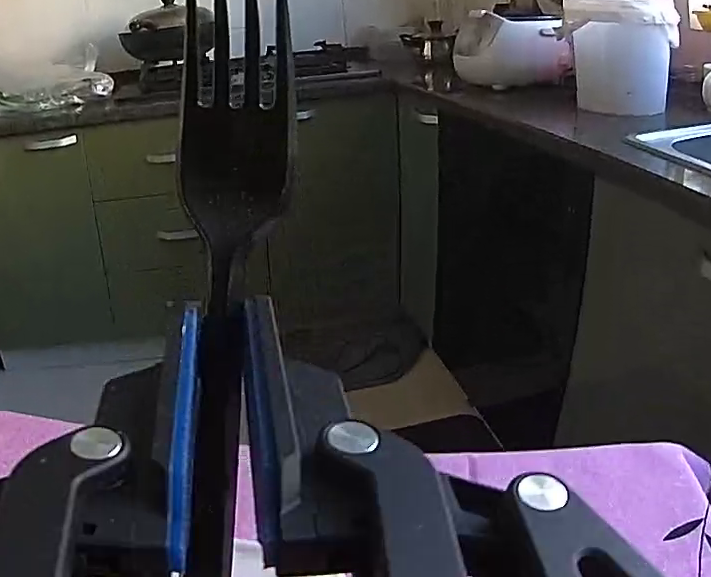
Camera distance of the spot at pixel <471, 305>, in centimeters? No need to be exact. The spot at pixel <471, 305> sits about 145 centimeters away.
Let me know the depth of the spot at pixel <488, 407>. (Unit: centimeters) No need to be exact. Roughly 144 centimeters from the viewpoint.
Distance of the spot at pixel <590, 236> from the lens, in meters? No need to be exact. It's about 0.94 meters away.
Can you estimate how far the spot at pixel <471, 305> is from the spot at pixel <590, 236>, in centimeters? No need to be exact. I'd say 54 centimeters.
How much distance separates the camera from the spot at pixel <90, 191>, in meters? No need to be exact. 1.54 meters from the camera.
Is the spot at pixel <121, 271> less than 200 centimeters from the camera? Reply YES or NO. YES.
